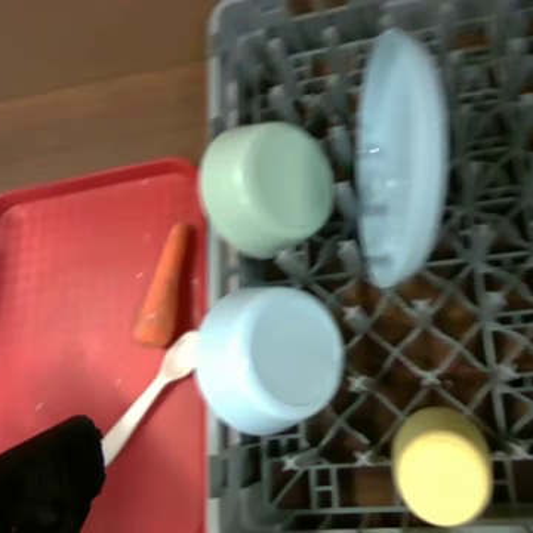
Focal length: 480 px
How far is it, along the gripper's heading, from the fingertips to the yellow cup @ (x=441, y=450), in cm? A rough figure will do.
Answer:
Along the tool axis, the yellow cup @ (x=441, y=450) sits beyond the tool tip by 15 centimetres.
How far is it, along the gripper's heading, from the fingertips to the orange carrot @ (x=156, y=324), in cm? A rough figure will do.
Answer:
Along the tool axis, the orange carrot @ (x=156, y=324) sits beyond the tool tip by 32 centimetres.
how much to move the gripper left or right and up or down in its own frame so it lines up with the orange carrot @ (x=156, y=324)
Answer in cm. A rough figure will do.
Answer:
The sideways and vertical offset from the gripper's axis to the orange carrot @ (x=156, y=324) is 17 centimetres left and 17 centimetres down.
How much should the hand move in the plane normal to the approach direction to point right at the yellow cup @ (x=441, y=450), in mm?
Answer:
To center the yellow cup @ (x=441, y=450) on the tool axis, the gripper moves 71 millimetres right and 160 millimetres down.
